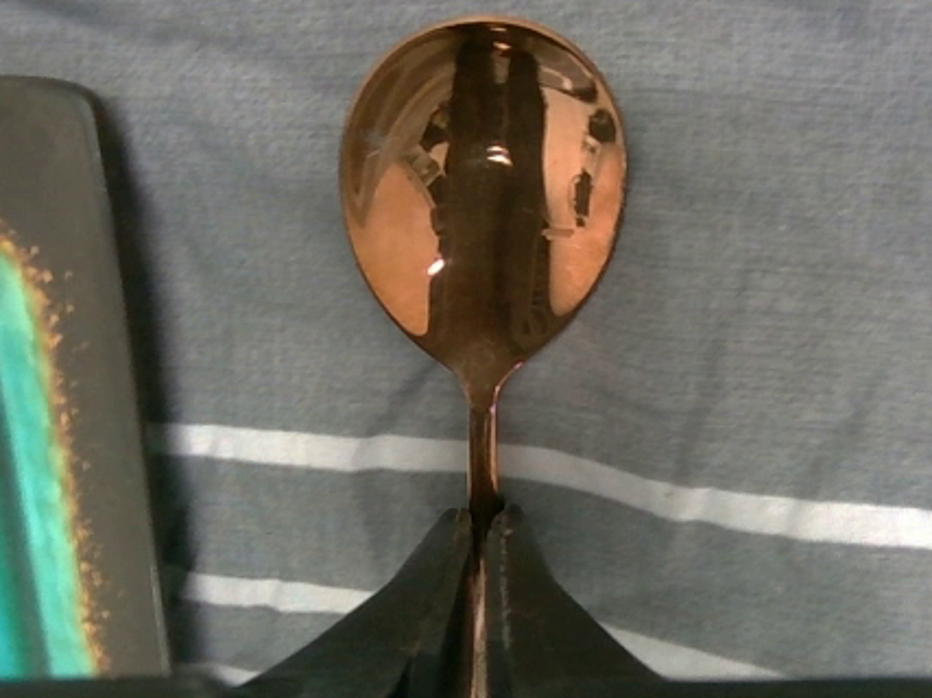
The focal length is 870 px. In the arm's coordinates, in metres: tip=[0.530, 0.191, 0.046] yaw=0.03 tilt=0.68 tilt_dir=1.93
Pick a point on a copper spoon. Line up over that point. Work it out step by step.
Copper spoon: at (483, 173)
Going straight down, the gripper lands at: (484, 521)
Offset right in the image ≈ 0.008 m
Offset up in the image ≈ 0.057 m
Image right, in the arm's axes = (cos(yaw), sin(yaw)) = (cos(0.03), sin(0.03)) = (1.000, 0.030)
Image up, in the arm's axes = (-sin(yaw), cos(yaw)) = (-0.030, 1.000)
Move = offset right × image right + offset up × image up = 0.008 × (1.000, 0.030) + 0.057 × (-0.030, 1.000) = (0.006, 0.057) m
Target = tip + move = (0.530, 0.191) + (0.006, 0.057) = (0.536, 0.248) m
Length of the move = √(0.006² + 0.057²) = 0.057 m
Already lined up (within 0.02 m)? 0.057 ≥ 0.02, so no
